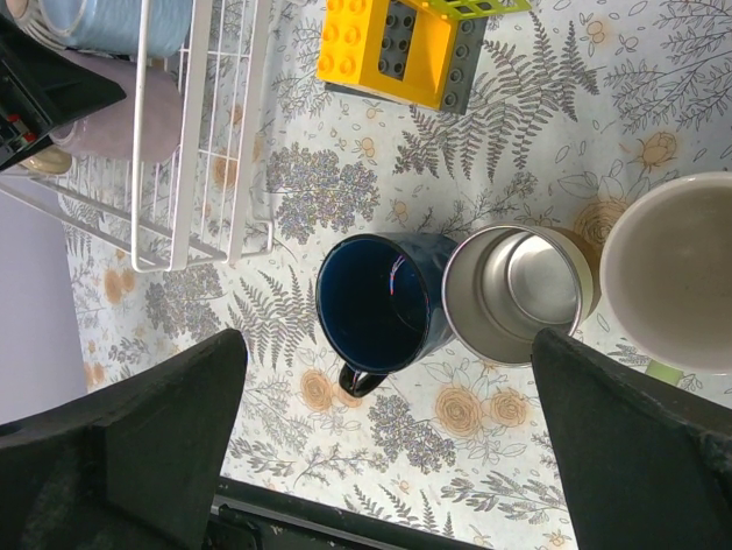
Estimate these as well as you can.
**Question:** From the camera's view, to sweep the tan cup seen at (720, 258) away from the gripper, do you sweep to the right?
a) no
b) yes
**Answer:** b)

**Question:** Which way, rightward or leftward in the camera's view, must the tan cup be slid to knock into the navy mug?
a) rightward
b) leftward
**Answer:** b)

